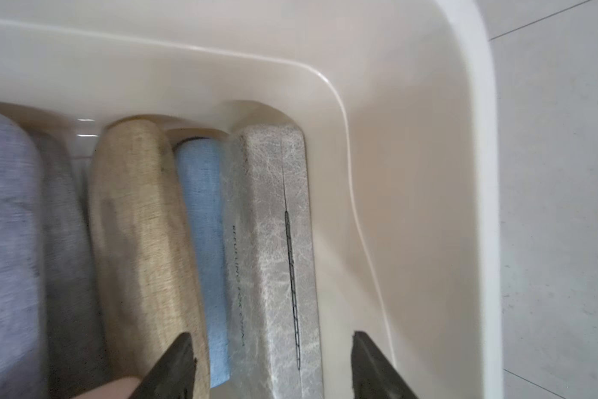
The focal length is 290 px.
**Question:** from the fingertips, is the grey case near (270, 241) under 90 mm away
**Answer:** Yes.

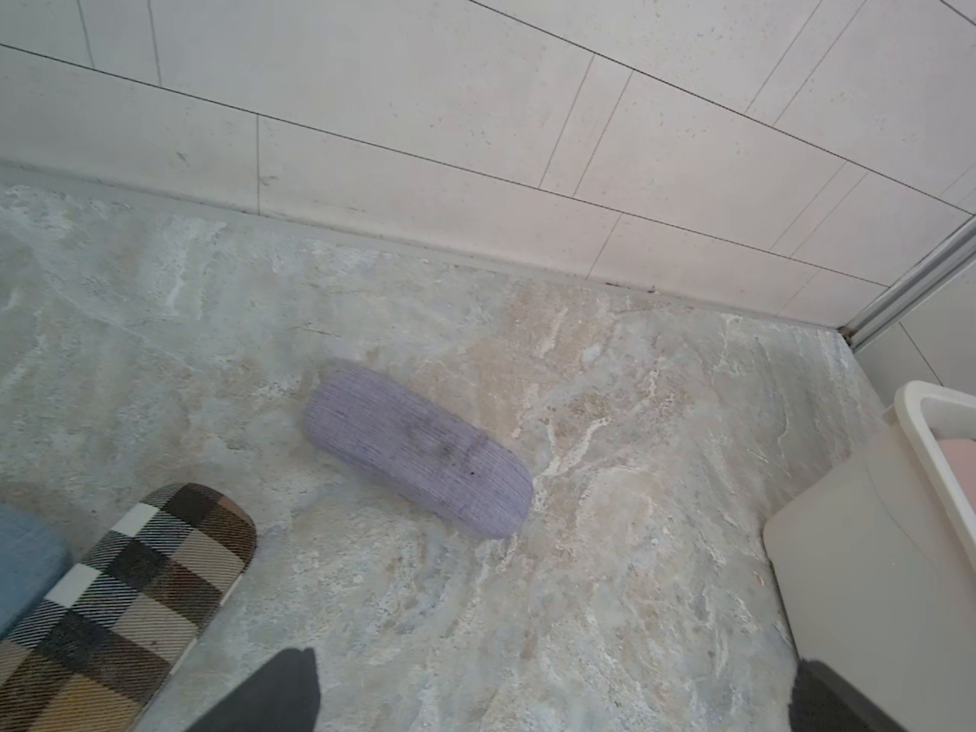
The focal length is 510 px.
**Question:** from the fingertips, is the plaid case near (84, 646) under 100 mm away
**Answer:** No.

